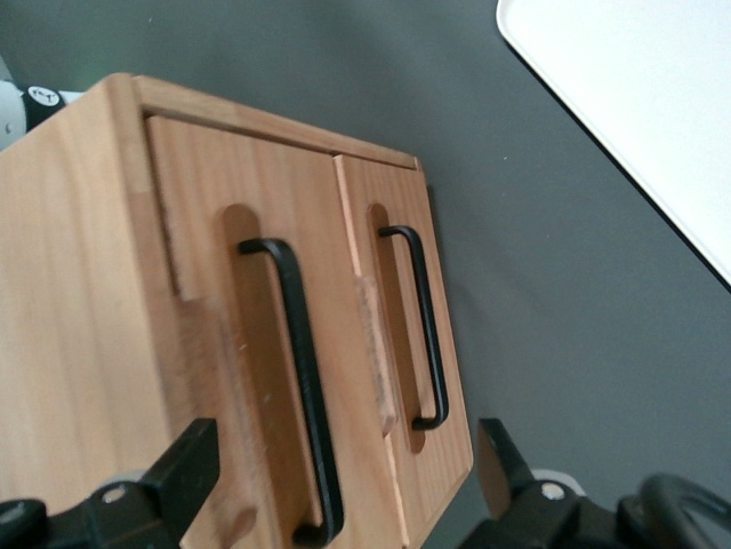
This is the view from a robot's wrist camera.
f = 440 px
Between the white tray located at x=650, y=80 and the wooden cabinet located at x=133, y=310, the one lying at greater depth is the white tray.
